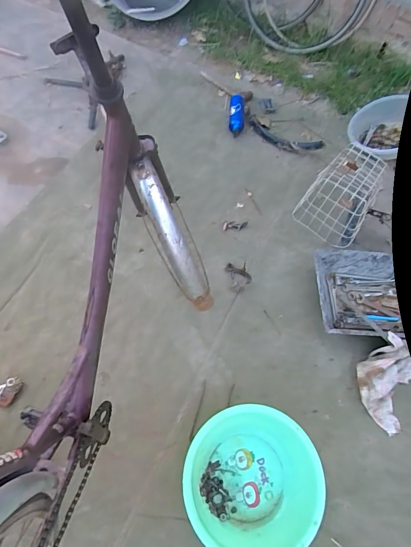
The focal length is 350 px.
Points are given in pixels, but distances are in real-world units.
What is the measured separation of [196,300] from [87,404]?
1.051 feet

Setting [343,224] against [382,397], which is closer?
[382,397]

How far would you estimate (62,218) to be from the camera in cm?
133.8

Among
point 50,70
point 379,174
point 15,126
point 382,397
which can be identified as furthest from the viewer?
point 50,70

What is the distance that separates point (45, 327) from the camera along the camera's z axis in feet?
3.82

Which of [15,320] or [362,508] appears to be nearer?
[362,508]

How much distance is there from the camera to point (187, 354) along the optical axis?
3.739 ft

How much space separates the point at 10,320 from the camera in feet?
3.80

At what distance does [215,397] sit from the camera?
3.571 feet

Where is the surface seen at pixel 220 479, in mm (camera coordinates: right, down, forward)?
(41, 565, 968)

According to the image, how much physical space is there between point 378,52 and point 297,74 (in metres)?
0.40

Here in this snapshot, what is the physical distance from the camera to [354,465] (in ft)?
3.29

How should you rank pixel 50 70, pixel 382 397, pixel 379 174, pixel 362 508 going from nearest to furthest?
pixel 362 508, pixel 382 397, pixel 379 174, pixel 50 70

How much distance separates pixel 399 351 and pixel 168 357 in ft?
2.32

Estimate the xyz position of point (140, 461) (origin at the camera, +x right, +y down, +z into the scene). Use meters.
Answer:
(-0.182, 0.533, 0.996)

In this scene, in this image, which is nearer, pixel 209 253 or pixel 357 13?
pixel 209 253

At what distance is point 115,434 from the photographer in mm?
1001

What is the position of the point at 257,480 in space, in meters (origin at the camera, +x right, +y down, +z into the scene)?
(0.146, 0.575, 0.980)

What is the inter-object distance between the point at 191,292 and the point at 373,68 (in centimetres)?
153.9

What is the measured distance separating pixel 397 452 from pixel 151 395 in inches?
29.35

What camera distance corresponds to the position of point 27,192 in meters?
1.39

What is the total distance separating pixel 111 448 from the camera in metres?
0.98

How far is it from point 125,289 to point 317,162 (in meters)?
0.93
